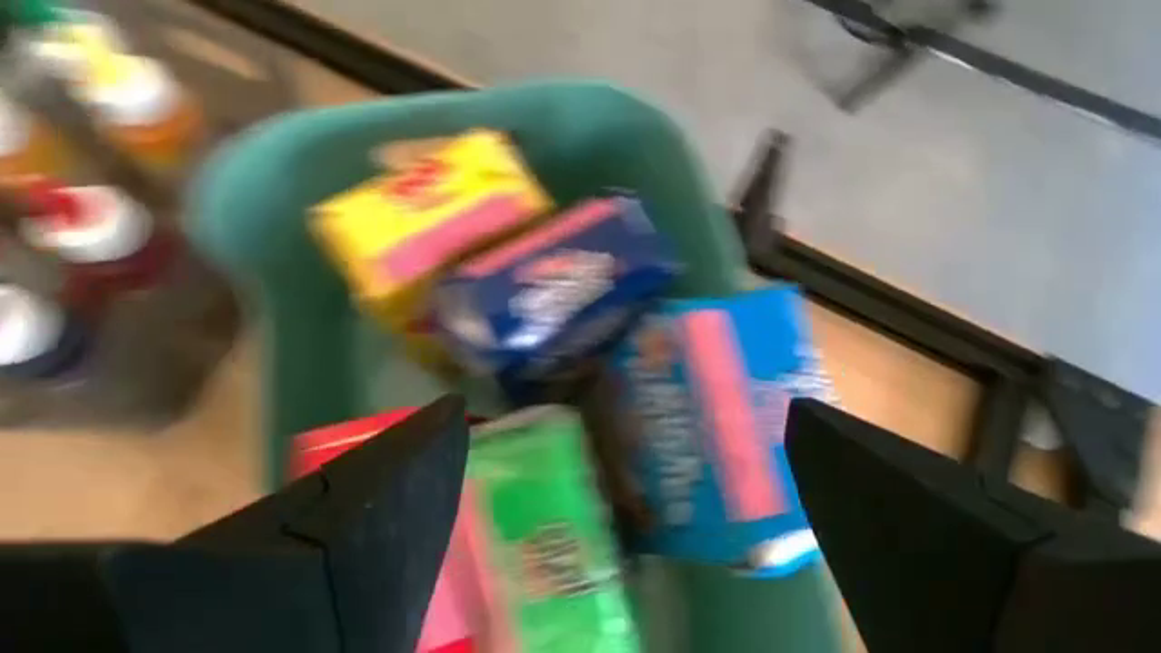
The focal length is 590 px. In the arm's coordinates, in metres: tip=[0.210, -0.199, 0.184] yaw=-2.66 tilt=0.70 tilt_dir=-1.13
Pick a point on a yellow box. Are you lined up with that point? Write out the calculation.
Yellow box: at (432, 211)
Where the gripper would land if it went straight down: (606, 461)
Gap right in the image ~ -0.058 m
Gap up in the image ~ 0.085 m
Image right, in the arm's axes = (cos(yaw), sin(yaw)) = (cos(-2.66), sin(-2.66)) = (-0.886, -0.463)
Image up, in the arm's axes = (-sin(yaw), cos(yaw)) = (0.463, -0.886)
Move = gap right * image right + gap up * image up = -0.058 * (-0.886, -0.463) + 0.085 * (0.463, -0.886) = (0.091, -0.048) m
Target = tip + move = (0.210, -0.199) + (0.091, -0.048) = (0.301, -0.247) m
Distance to move = sqrt(0.091**2 + (-0.048)**2) = 0.103 m
Lined up (within 0.02 m)? 0.103 >= 0.02, so no
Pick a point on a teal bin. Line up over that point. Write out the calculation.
Teal bin: at (599, 142)
Where the gripper would land if it went straight down: (606, 461)
Gap right in the image ~ 0.002 m
Gap up in the image ~ 0.135 m
Image right, in the arm's axes = (cos(yaw), sin(yaw)) = (cos(-2.66), sin(-2.66)) = (-0.886, -0.463)
Image up, in the arm's axes = (-sin(yaw), cos(yaw)) = (0.463, -0.886)
Move = gap right * image right + gap up * image up = 0.002 * (-0.886, -0.463) + 0.135 * (0.463, -0.886) = (0.061, -0.121) m
Target = tip + move = (0.210, -0.199) + (0.061, -0.121) = (0.271, -0.320) m
Distance to move = sqrt(0.061**2 + (-0.121)**2) = 0.136 m
Lined up before moving (within 0.02 m)? 0.136 >= 0.02, so no
